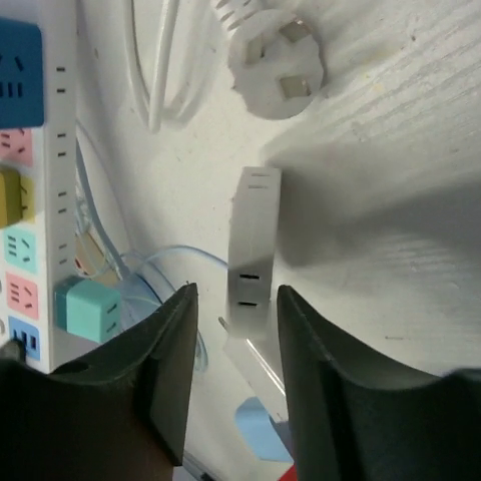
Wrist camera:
The sideways direction that takes the gripper away from the small white plug at <276, 65> is left.
Which way the small white plug at <276, 65> moves to reach the teal plug at <88, 306>, left or right in the image: left.
the depth move for the small white plug at <276, 65> to reach the teal plug at <88, 306>, relative to the camera, is farther
The way the small white plug at <276, 65> must go, vertically in the frame, to land at the teal plug at <88, 306> is down.
